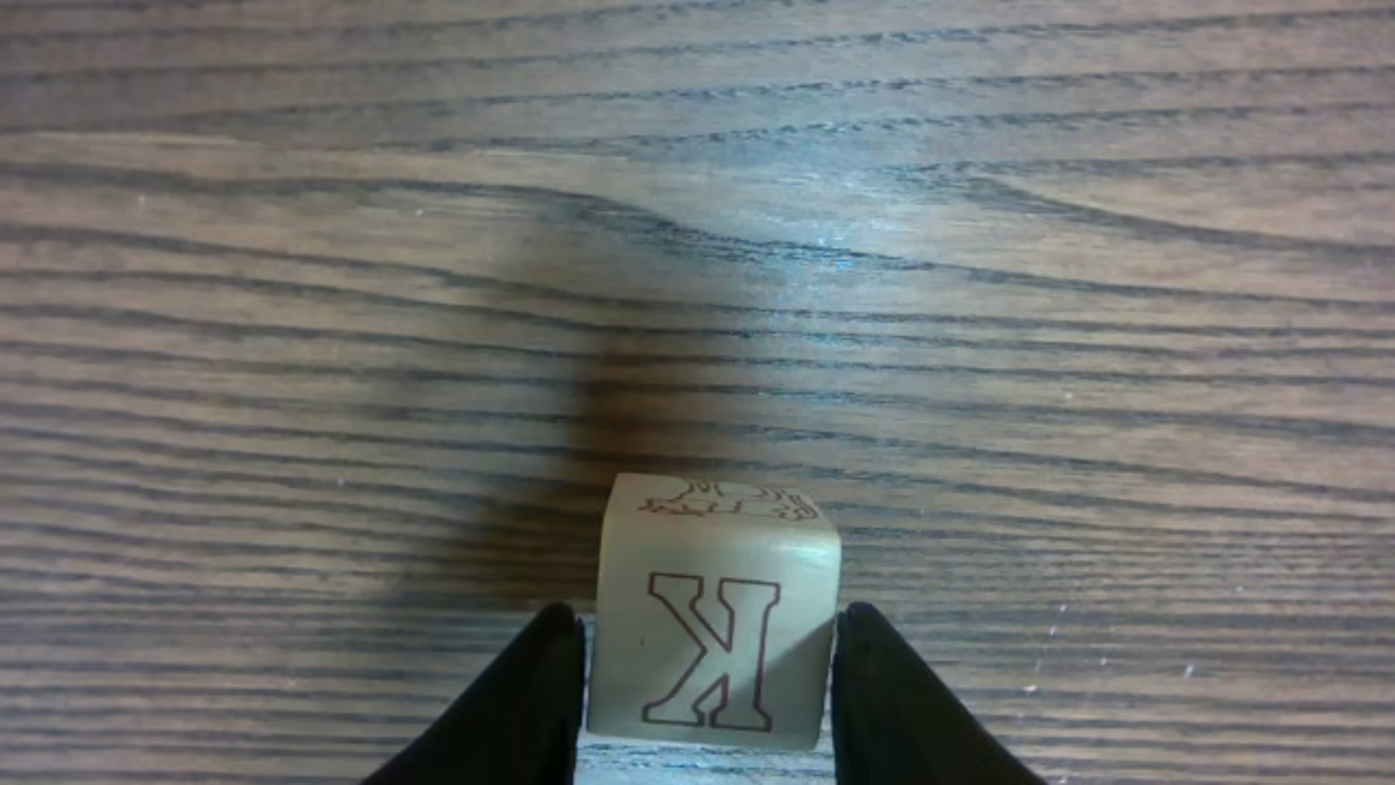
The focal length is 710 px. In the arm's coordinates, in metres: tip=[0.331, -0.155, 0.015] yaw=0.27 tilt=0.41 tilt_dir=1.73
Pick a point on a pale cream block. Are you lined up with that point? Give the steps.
Pale cream block: pixel (720, 548)
Spot straight below the gripper: (692, 644)
Error right in the picture: about 0.003 m
Error up in the picture: about 0.015 m
Picture right, in the arm's axes = (cos(yaw), sin(yaw)) = (cos(0.27), sin(0.27)) = (0.964, 0.267)
Picture up, in the arm's axes = (-sin(yaw), cos(yaw)) = (-0.267, 0.964)
Move = error right * picture right + error up * picture up = 0.003 * (0.964, 0.267) + 0.015 * (-0.267, 0.964) = (-0.001, 0.015) m
Goal = tip + move = (0.331, -0.155) + (-0.001, 0.015) = (0.330, -0.140) m
Distance to move = sqrt((-0.001)^2 + 0.015^2) = 0.015 m
Lined up (within 0.02 m)? 0.015 < 0.02, so yes
